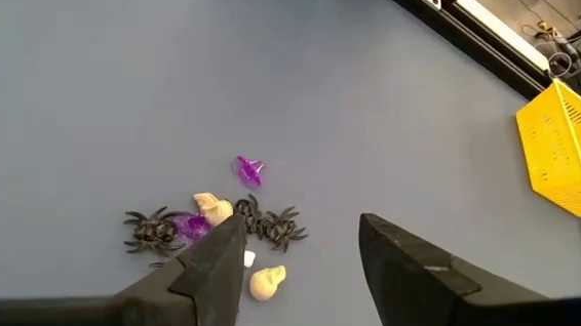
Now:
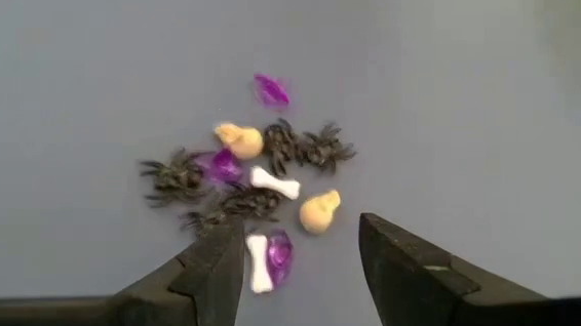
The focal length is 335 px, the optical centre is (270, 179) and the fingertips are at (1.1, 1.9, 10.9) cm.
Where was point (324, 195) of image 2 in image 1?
[273, 268]
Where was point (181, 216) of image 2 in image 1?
[152, 265]
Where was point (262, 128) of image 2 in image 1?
[234, 201]
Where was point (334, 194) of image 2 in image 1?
[281, 268]
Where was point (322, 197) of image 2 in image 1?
[271, 270]
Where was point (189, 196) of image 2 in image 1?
[161, 248]
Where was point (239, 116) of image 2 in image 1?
[217, 187]
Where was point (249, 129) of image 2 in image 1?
[224, 201]
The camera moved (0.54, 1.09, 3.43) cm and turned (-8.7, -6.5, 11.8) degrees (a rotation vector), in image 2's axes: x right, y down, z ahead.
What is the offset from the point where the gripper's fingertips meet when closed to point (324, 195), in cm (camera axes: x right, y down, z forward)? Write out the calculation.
Match in image 1: (273, 268)
Lens distortion: small
With the camera's turn undone = (273, 268) rotated by (8.7, 6.5, -11.8) degrees = (323, 210)
Shift in y = 210 − 195 = 15 px
Pixels from centre = 210 − 179 = 31 px
Depth = (focal length × move down − pixels from centre × move ahead) / shift = (335 × 1.09 − 31 × 3.43) / 15 = (365.15 − 106.33) / 15 = 258.82 / 15 = 17.3 cm
Right of the camera = (x − centre x) × depth / focal length = (324 − 270) × 17.3 / 335 = 2.8 cm
Down from the camera = (y − centre y) × depth / focal length = (195 − 179) × 17.3 / 335 = 0.8 cm
From the fingertips = (right, down, depth) − fingertips = (2.8, 0.8, 17.3) − (1.1, 1.9, 10.9) = (1.7, -1.1, 6.4) cm
Would closing now pinch that exact spot? no
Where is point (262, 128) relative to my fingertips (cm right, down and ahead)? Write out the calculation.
Match in image 1: (234, 201)
Lens distortion: small
With the camera's turn undone = (234, 201) rotated by (8.7, 6.5, -11.8) degrees = (272, 153)
Shift in y = 153 − 128 = 25 px
Pixels from centre = 153 − 179 = -26 px
Depth = (focal length × move down − pixels from centre × move ahead) / shift = (335 × 1.09 − (-26) × 3.43) / 25 = (365.15 − (-89.18)) / 25 = 454.33 / 25 = 18.2 cm
Right of the camera = (x − centre x) × depth / focal length = (262 − 270) × 18.2 / 335 = -0.4 cm
Down from the camera = (y − centre y) × depth / focal length = (128 − 179) × 18.2 / 335 = -2.8 cm
From the fingertips = (right, down, depth) − fingertips = (-0.4, -2.8, 18.2) − (1.1, 1.9, 10.9) = (-1.5, -4.7, 7.3) cm
Would closing now pinch that exact spot? no
